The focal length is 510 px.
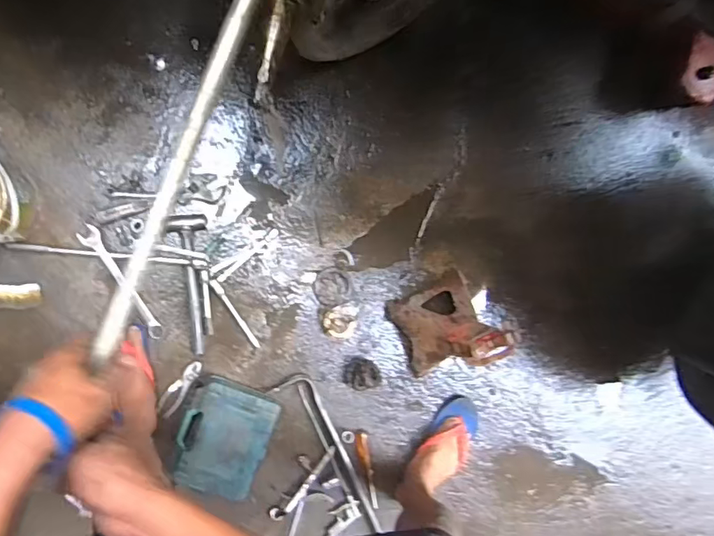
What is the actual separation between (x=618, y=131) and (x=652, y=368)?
56.9 centimetres

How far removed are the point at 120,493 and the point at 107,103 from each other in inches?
34.72

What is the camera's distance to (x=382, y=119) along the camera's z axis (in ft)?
3.83

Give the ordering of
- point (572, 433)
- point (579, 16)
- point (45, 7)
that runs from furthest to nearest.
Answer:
point (572, 433)
point (579, 16)
point (45, 7)

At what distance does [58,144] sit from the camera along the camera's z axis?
0.99 metres

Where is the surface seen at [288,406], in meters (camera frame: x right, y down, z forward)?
(-0.160, 0.317, 1.127)

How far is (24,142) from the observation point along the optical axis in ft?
3.17

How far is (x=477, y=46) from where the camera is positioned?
1.16m

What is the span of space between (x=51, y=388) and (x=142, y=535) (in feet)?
0.46

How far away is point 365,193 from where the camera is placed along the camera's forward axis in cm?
115.7

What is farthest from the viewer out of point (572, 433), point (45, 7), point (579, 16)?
point (572, 433)

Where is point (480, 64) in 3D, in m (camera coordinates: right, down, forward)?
(0.252, -0.432, 1.172)

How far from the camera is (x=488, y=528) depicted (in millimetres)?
1256

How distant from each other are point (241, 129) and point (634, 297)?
40.15 inches

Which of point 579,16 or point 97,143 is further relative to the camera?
point 579,16

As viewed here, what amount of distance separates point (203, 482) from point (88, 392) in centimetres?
73.8

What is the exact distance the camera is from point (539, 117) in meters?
1.24

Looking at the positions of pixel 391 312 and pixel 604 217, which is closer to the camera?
pixel 391 312

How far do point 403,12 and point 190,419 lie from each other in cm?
94.2

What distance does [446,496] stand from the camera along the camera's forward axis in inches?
47.73

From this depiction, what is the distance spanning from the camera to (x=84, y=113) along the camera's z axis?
999mm

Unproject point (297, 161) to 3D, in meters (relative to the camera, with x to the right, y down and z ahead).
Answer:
(-0.138, -0.227, 1.111)

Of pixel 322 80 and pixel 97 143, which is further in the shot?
pixel 322 80
